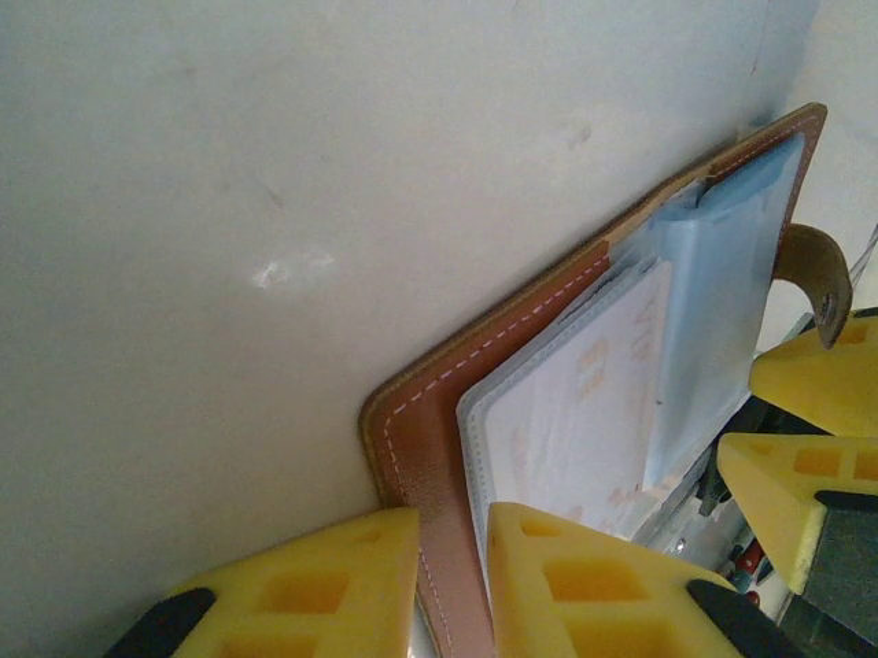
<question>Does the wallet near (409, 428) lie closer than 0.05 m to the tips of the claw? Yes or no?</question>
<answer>Yes.</answer>
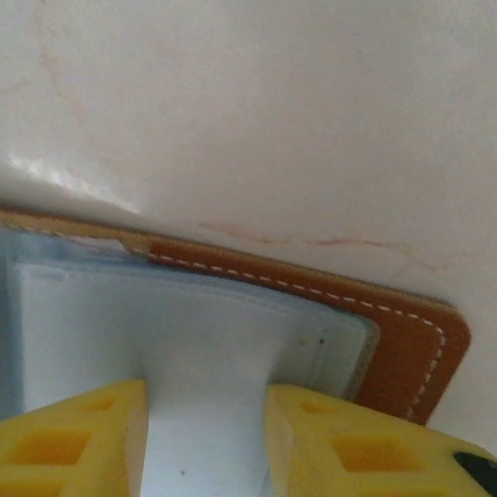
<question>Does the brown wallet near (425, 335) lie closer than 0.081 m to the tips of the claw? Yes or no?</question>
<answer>Yes.</answer>
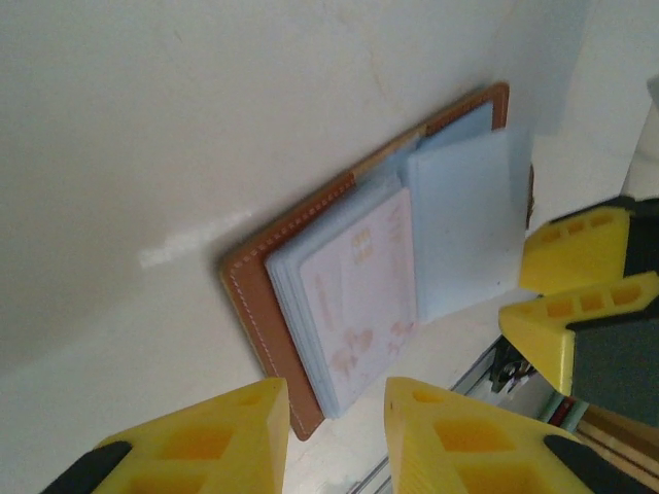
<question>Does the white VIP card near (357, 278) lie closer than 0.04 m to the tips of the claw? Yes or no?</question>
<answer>No.</answer>
